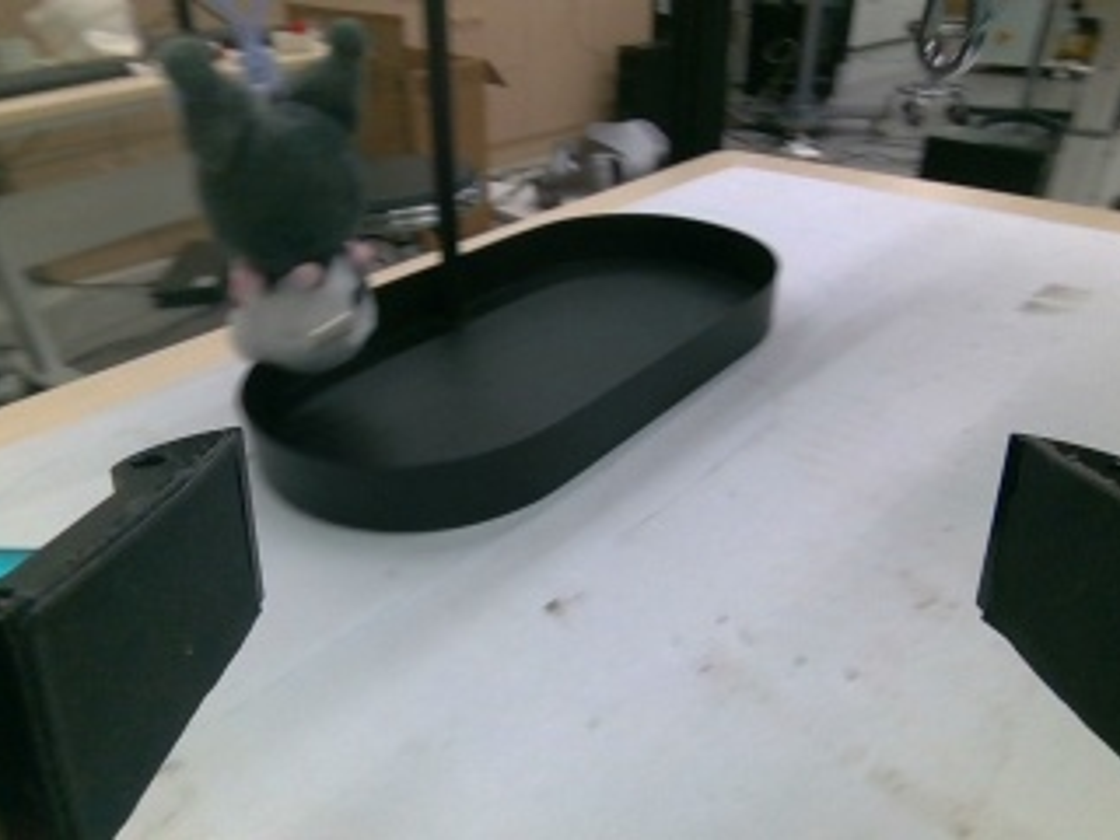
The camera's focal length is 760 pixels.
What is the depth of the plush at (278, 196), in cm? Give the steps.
Actual span ≈ 10.2 cm
Opposite edges: (268, 93), (297, 368)
Span in pixels = sqrt((297 - 268)^2 + (368 - 93)^2) = 277 px
Depth = focal length * actual span / span in pixels = 760 * 10.2 / 277 = 28.0 cm
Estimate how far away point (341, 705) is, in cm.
21.3
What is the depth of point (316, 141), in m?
0.274
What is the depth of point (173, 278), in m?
2.162
